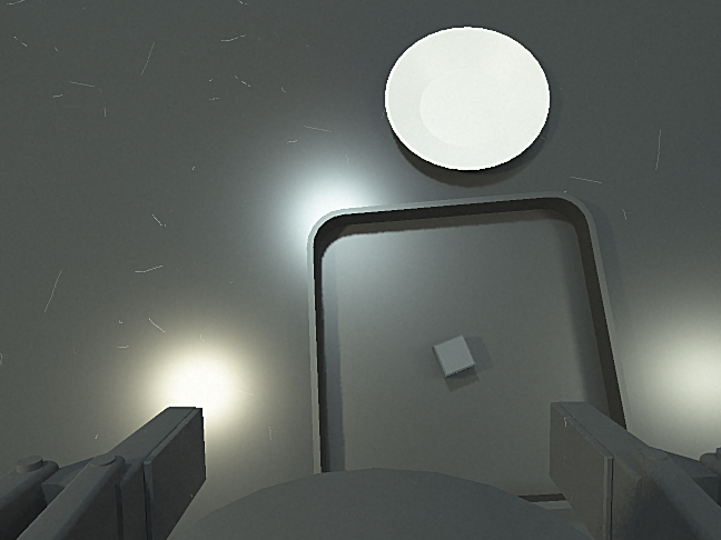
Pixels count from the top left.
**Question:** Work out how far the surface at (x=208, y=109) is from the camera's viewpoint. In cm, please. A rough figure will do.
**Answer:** 53 centimetres

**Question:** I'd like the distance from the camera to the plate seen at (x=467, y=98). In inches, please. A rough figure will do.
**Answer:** 20 inches

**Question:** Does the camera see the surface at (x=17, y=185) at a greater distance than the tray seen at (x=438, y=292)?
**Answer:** yes

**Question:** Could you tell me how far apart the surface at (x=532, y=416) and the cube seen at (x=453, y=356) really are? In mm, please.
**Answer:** 87 millimetres

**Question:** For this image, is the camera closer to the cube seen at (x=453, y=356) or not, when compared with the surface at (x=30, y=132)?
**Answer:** yes

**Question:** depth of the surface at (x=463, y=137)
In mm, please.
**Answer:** 493 millimetres

